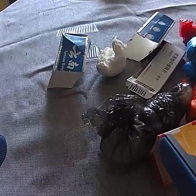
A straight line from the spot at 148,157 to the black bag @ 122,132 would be 0.056 m long.
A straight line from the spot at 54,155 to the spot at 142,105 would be 0.126 m long.
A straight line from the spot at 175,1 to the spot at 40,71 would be 0.384 m long.
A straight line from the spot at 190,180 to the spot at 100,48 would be 0.281 m long.
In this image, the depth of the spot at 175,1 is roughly 0.393 m.
